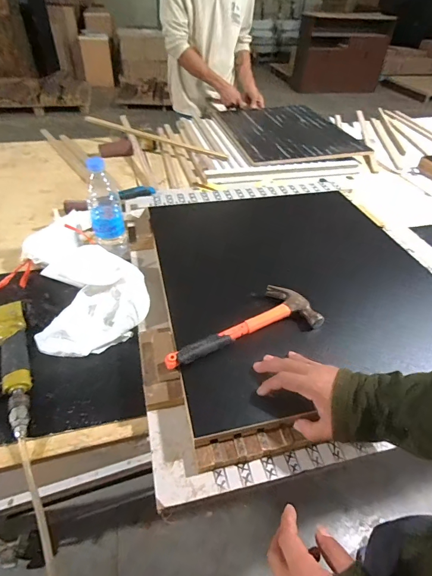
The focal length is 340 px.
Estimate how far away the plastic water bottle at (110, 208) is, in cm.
71.9
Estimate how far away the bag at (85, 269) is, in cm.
68.4
